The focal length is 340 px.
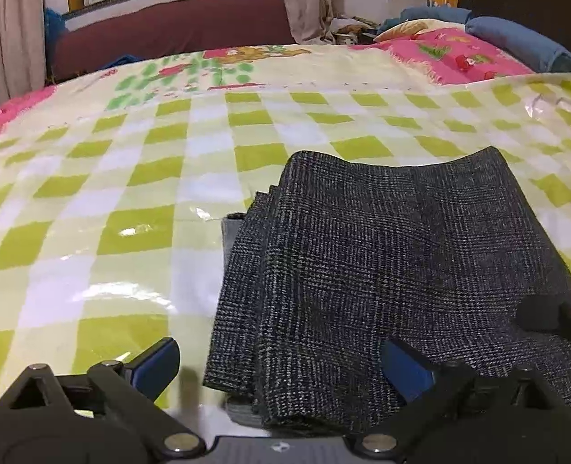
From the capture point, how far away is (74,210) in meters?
0.268

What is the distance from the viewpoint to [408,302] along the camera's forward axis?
168 millimetres

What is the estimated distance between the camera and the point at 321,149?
364 mm

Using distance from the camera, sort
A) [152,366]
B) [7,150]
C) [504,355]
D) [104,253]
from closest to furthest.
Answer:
[152,366]
[504,355]
[104,253]
[7,150]

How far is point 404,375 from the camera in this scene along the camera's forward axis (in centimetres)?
10.7

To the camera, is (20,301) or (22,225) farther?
(22,225)

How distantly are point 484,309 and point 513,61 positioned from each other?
0.817 metres

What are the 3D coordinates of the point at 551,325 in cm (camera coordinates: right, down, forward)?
(15.1, 4.8, 13.9)

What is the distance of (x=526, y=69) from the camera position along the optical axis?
591 millimetres

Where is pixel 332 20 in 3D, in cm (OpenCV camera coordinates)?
(30.9, -140.2, 186.6)

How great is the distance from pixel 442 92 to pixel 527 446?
0.722m

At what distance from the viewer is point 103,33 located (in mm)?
1616

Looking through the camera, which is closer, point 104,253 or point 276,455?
point 276,455

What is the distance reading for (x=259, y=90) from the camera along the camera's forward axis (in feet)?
1.852

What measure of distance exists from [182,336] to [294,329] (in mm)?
69

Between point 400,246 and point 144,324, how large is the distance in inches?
6.07

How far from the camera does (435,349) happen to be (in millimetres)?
150

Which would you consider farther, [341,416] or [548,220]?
[548,220]

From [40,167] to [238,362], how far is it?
1.284ft

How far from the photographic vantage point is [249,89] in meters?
0.568

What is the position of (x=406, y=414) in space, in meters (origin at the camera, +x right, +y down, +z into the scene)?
(0.028, 0.042, 0.065)

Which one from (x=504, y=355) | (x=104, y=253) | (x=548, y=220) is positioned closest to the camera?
(x=504, y=355)

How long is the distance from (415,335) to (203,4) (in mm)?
2202
